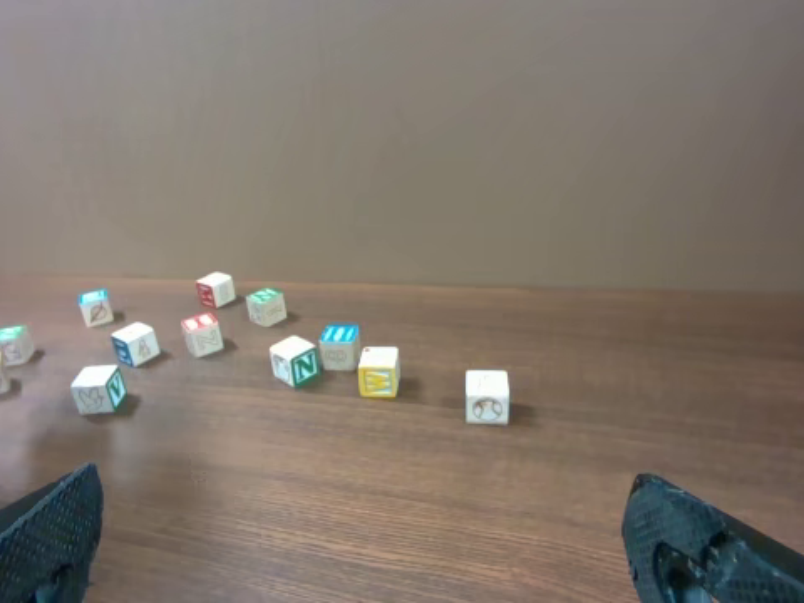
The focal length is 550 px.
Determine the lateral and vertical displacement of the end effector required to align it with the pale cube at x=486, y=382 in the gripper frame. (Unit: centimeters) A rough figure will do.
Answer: right 9 centimeters; down 15 centimeters
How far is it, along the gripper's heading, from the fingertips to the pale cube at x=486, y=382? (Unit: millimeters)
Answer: 266 millimeters
